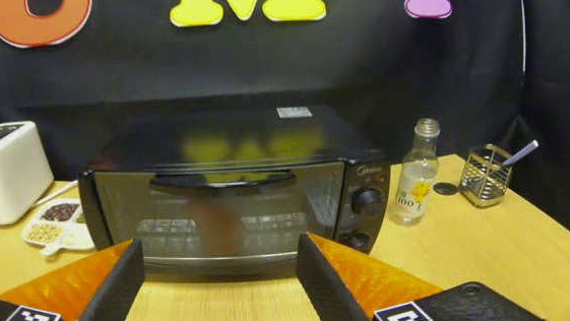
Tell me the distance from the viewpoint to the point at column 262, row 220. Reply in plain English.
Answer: The depth is 34.6 cm.
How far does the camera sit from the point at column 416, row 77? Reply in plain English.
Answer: 73.3 cm or so.
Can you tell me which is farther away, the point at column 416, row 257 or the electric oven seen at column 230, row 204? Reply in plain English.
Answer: The point at column 416, row 257 is further away.
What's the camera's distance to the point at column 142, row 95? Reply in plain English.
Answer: The depth is 60.6 cm.
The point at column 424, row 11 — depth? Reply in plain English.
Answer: 66.2 cm from the camera.
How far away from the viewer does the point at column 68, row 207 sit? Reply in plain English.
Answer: The camera is 47.9 cm from the point at column 68, row 207.
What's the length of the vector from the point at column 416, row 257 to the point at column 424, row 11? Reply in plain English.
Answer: 61.6 cm
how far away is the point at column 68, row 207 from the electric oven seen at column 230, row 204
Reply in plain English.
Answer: Close to 35.7 cm.
